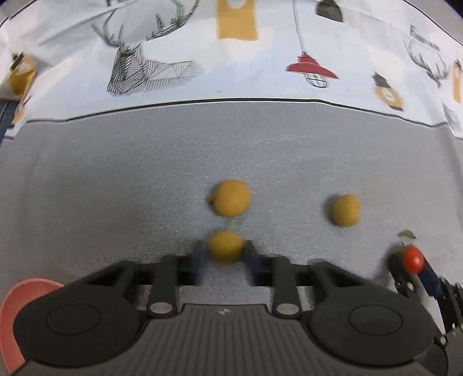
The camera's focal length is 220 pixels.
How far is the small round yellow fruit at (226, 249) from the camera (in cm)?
14.0
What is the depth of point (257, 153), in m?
0.196
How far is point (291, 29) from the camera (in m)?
0.257
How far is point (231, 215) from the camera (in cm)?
16.7
